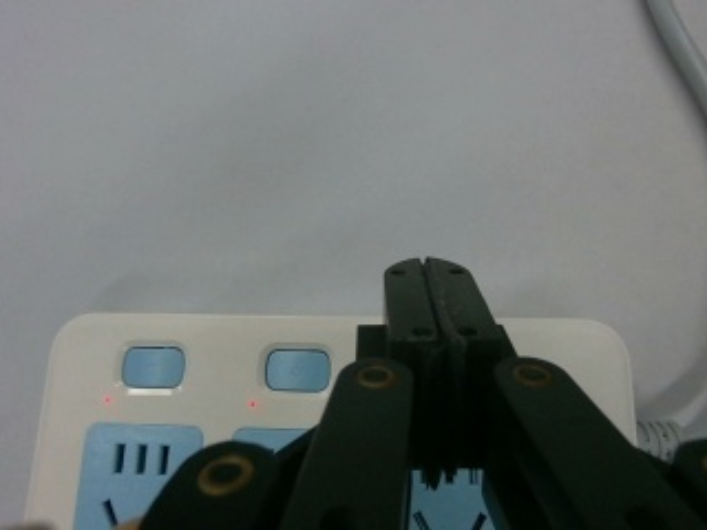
Q1. Find a power strip. Give the pixel, then the depth in inches.
A1. (248, 336), 6 inches

Q2. Looking from the camera, how much further away is the point at (237, 191) than the point at (365, 372)? A rough figure will do.
A2. Roughly 4 inches.

Q3. Please report the distance between the lens and the point at (111, 495). A rough figure will do.
A3. Roughly 5 inches.

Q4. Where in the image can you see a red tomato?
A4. No red tomato in view.

